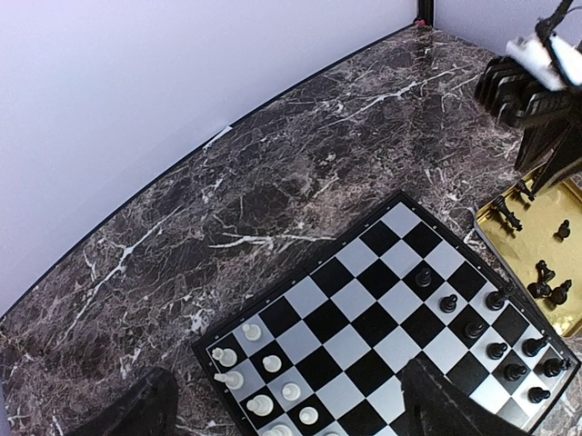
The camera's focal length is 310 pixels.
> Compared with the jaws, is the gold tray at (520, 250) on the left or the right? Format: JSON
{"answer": "right"}
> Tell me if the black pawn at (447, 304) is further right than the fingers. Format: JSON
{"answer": true}
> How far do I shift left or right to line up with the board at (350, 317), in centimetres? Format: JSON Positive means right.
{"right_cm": 5.8}
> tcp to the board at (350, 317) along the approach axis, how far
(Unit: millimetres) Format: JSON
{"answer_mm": 150}
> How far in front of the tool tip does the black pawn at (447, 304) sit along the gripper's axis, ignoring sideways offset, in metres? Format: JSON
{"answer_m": 0.135}
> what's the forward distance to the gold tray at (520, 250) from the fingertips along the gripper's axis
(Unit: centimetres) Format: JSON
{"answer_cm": 17.3}
